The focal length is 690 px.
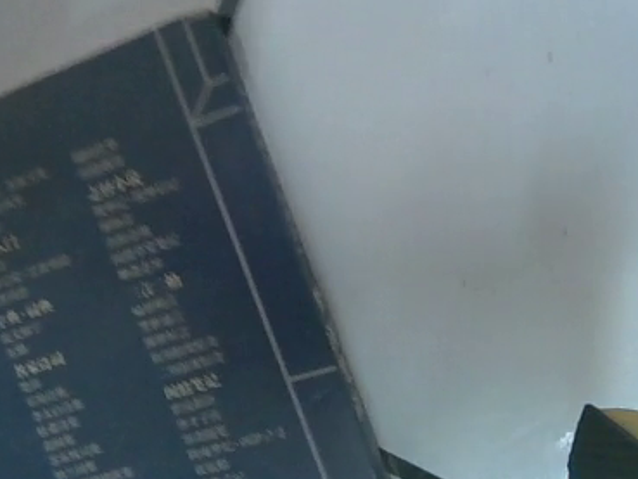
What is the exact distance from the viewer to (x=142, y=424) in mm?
130

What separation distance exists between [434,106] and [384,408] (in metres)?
0.06

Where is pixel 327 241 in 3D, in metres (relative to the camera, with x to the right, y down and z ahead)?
(0.001, 0.000, 0.128)

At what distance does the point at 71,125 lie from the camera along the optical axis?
0.398 feet

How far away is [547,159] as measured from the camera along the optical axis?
0.12m

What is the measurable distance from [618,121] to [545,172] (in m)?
0.01

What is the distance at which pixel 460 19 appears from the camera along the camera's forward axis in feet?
0.38

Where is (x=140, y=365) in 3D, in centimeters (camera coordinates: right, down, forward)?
(-3.4, 2.4, 12.8)

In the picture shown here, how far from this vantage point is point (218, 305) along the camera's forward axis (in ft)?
0.41

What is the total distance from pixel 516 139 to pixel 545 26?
1.9cm

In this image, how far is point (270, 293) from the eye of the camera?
124 millimetres

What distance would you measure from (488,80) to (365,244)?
36 millimetres

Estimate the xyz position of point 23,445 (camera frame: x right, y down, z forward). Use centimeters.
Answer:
(-5.9, 4.1, 13.3)

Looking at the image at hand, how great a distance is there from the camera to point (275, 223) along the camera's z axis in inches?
4.81

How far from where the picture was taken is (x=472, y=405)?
0.424ft

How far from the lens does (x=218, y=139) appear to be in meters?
0.12

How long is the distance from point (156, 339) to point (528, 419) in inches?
2.72

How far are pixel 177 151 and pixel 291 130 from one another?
2.1cm
